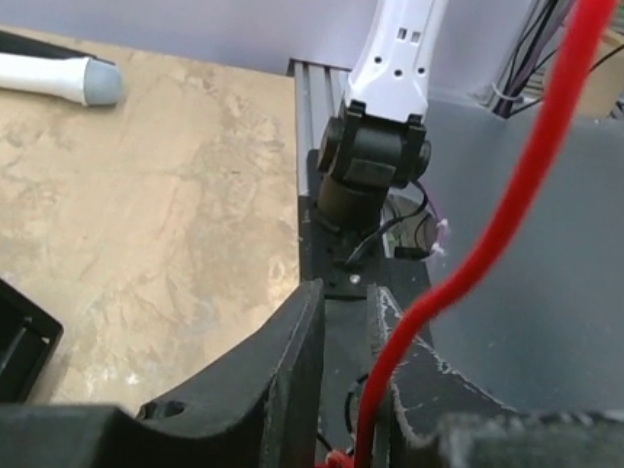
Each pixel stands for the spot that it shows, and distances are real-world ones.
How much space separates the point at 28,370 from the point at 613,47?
2.700ft

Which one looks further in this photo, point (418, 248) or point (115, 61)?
point (115, 61)

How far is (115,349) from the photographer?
0.436 m

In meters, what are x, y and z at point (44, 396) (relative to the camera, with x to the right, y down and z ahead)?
(-0.177, 0.108, 0.403)

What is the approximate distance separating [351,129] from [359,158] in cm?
2.7

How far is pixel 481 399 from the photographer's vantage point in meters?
0.077

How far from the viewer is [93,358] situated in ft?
1.406

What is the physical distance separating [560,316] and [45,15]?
26.93 inches

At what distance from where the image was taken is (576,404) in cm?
46.7

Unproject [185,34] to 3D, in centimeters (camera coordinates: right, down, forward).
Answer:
(-16.0, -25.5, 72.7)

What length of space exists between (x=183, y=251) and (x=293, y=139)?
20.9 cm

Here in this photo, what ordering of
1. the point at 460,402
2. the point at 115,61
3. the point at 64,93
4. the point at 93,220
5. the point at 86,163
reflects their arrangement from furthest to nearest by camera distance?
the point at 115,61, the point at 64,93, the point at 86,163, the point at 93,220, the point at 460,402

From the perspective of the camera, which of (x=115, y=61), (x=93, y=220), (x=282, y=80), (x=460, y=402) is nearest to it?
(x=460, y=402)

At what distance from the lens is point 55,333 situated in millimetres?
402

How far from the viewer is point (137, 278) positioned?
18.99 inches

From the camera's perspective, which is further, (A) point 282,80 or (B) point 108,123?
(A) point 282,80

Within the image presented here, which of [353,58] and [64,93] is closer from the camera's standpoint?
[64,93]

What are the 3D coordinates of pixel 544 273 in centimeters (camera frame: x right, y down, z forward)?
(24.3, 4.1, 57.0)

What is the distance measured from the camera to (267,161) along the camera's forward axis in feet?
2.028

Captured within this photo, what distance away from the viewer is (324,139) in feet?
1.590

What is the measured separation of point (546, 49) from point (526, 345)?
42.5 centimetres

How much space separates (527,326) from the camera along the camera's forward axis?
516 millimetres

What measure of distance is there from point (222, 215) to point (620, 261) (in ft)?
1.445
